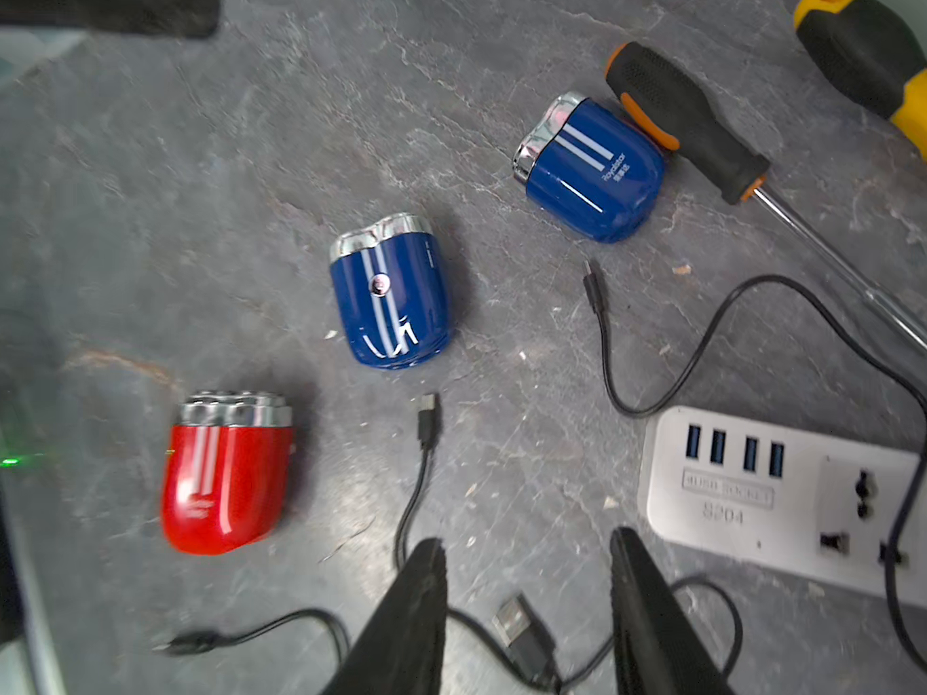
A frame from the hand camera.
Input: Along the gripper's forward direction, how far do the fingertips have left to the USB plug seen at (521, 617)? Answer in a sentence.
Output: The approach depth from the fingertips to the USB plug seen at (521, 617) is about 6.4 centimeters.
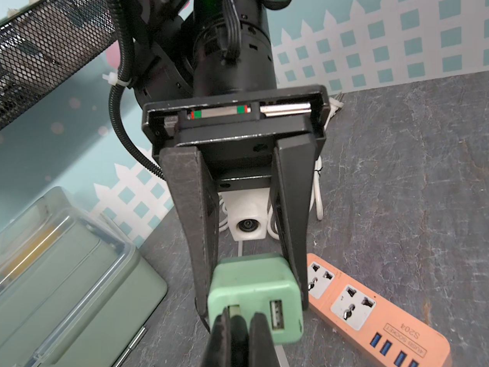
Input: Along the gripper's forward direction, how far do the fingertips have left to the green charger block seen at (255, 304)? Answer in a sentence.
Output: The approach depth from the fingertips to the green charger block seen at (255, 304) is about 1.4 centimeters.
